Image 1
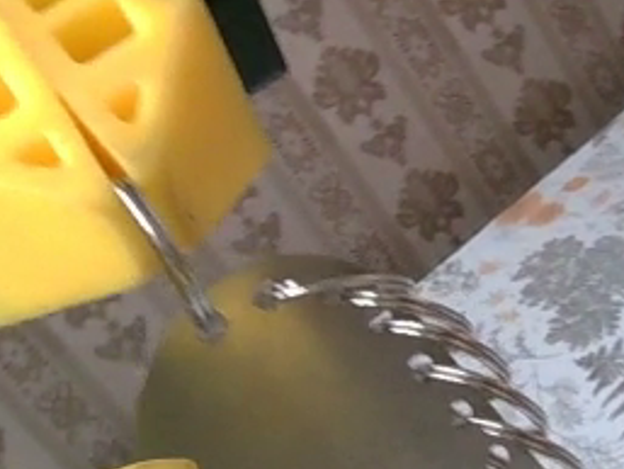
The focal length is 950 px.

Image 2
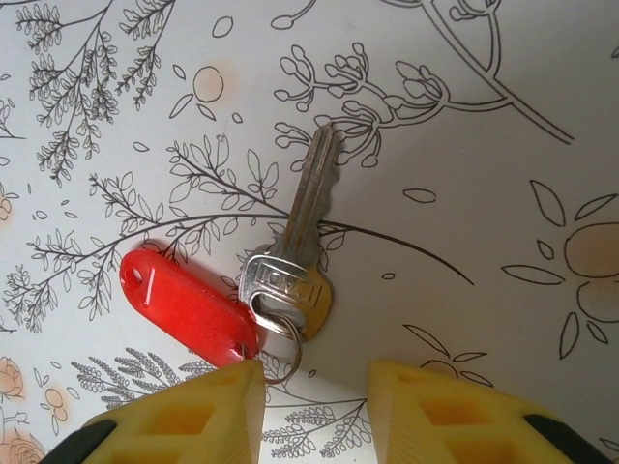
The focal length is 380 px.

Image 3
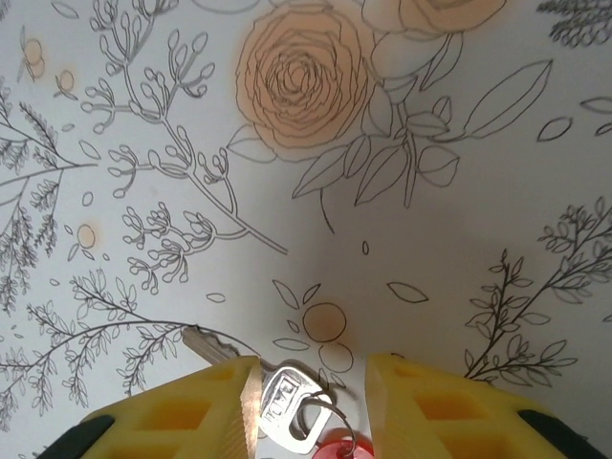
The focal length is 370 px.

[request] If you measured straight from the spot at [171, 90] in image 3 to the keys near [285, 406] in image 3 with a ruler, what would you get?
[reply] I get 100 millimetres.
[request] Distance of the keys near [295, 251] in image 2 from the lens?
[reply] Somewhere near 92 millimetres.
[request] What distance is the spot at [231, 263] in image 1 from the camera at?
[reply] Depth: 833 millimetres.
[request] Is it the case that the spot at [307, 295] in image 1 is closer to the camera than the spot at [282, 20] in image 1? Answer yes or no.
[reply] Yes
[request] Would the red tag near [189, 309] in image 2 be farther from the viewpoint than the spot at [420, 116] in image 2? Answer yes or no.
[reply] Yes
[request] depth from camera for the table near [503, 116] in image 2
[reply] 73 millimetres.
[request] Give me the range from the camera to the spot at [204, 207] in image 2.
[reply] Roughly 101 millimetres.
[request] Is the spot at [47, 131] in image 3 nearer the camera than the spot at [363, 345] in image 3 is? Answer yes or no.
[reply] No
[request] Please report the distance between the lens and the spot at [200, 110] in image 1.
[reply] Approximately 132 millimetres.
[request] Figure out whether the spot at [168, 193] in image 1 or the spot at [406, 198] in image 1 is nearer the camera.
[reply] The spot at [168, 193] in image 1, by the look of it.
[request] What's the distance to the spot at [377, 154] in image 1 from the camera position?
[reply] 847 millimetres, roughly.
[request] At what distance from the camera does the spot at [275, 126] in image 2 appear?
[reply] It's 90 millimetres away.
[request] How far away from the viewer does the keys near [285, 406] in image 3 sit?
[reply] I'd estimate 109 millimetres.
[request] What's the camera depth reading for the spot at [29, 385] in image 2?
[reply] Maybe 145 millimetres.
